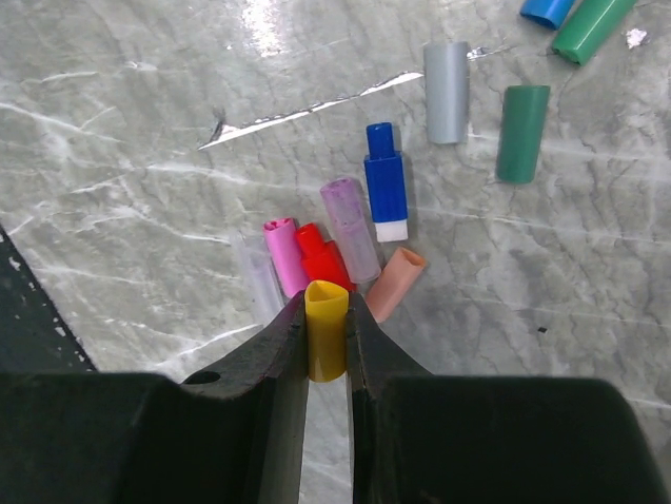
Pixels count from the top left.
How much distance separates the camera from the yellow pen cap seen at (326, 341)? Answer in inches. 4.7 inches
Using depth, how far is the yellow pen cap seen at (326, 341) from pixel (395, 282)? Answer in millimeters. 49 millimeters
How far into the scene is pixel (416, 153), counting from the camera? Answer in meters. 0.147 meters
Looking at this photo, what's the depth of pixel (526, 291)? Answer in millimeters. 164 millimeters
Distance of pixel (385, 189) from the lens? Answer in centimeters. 14.2 centimeters
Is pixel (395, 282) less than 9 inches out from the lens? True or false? True
